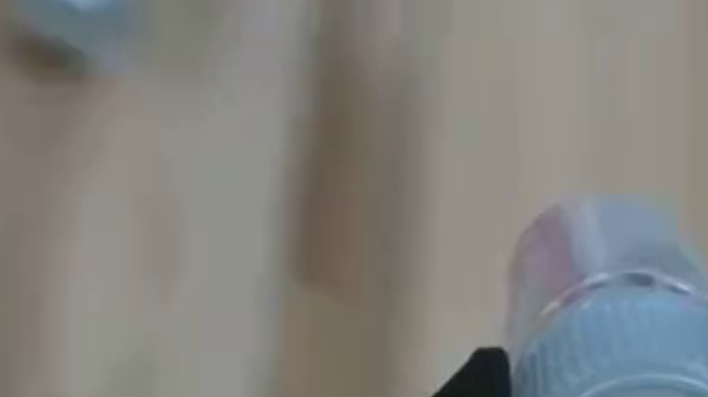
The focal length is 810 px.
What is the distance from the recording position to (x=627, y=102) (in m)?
0.518

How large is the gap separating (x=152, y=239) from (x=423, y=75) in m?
0.178

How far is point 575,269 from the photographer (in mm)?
103

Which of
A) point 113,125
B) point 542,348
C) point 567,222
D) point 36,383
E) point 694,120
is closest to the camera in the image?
point 542,348

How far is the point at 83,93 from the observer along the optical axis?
0.427m

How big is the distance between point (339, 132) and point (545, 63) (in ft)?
0.487

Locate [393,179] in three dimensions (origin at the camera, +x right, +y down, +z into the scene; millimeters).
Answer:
(24, -10, 454)

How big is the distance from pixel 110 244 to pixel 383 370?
0.468 feet

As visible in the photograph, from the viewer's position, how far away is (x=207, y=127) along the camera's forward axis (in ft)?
1.434

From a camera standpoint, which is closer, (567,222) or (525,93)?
(567,222)

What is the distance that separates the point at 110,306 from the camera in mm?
396

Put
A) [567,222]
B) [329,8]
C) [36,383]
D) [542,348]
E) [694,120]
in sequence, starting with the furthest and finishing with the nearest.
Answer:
[694,120] → [329,8] → [36,383] → [567,222] → [542,348]

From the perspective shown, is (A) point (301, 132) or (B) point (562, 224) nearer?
(B) point (562, 224)

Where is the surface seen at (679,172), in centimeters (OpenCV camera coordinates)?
(21.6, -1.8, 51.1)

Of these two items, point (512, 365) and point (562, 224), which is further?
point (562, 224)

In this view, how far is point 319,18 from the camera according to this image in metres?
0.476

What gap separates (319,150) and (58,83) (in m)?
0.126

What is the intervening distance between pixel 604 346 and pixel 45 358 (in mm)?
341

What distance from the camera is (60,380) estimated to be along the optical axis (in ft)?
1.247

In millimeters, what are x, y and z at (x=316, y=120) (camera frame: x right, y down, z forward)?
(-18, -42, 455)

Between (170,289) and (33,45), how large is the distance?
0.135 metres

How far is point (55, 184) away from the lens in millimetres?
409

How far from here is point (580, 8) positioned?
0.532 m
